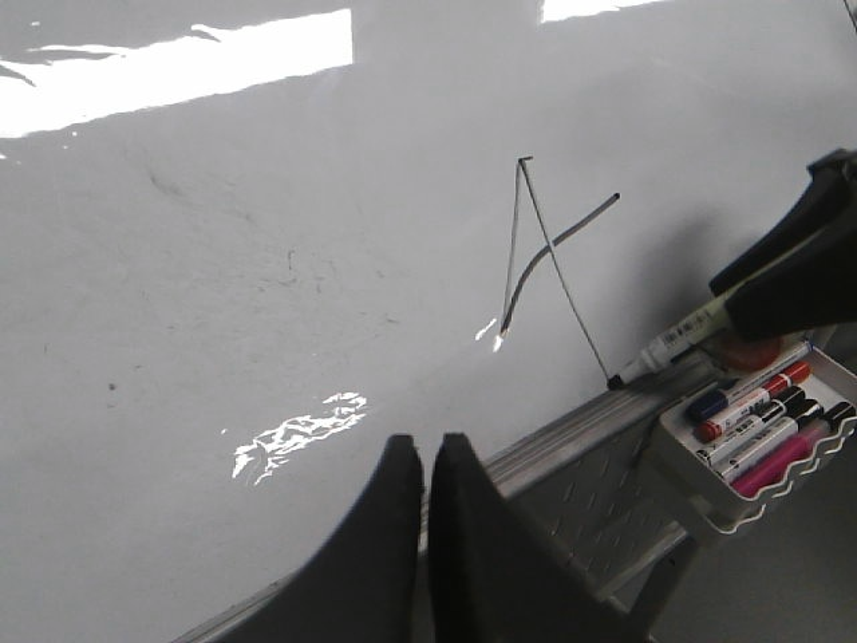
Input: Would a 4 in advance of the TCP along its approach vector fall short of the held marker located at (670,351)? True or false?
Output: True
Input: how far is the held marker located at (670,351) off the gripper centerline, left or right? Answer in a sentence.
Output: The TCP must translate sideways to align with the held marker located at (670,351), by 12.1 cm to the right.
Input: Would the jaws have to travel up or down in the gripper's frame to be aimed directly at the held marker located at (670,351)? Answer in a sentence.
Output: In the gripper's own frame, the vertical direction toward the held marker located at (670,351) is down.
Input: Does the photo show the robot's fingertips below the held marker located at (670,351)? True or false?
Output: True.
